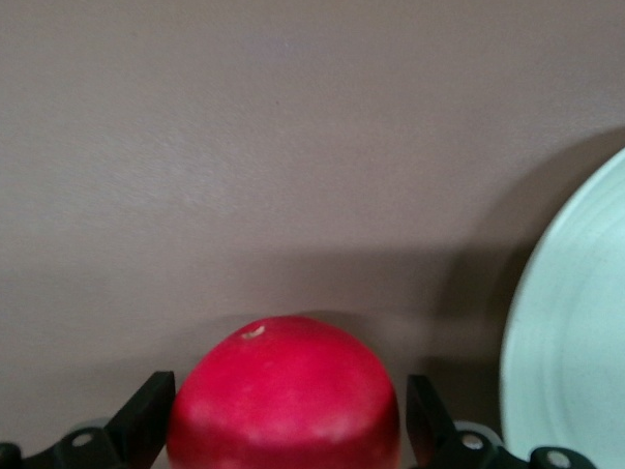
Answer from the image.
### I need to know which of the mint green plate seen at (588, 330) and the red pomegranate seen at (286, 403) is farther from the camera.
The mint green plate is further.

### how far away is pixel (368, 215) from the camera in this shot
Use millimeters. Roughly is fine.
Estimated at 174 millimeters.

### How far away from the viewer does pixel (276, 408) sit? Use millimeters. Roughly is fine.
125 millimeters, roughly.

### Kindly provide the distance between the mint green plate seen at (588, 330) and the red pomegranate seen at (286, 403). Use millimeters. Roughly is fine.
About 134 millimeters.

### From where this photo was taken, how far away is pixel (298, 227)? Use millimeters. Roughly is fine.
176 millimeters.

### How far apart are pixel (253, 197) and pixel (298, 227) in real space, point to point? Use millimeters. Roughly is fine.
They're about 24 millimeters apart.

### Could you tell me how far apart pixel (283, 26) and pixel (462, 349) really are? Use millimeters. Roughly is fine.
Roughly 162 millimeters in a straight line.

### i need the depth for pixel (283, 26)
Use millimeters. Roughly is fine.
It's roughly 175 millimeters from the lens.

